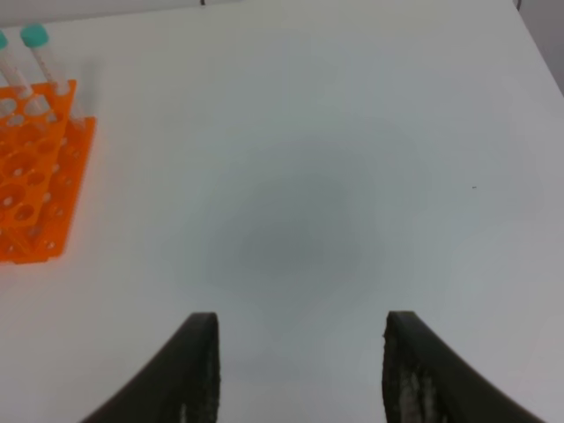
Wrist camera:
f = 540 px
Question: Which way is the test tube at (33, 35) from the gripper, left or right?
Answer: left

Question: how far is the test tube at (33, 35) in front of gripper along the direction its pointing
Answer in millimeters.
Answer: ~379 millimetres

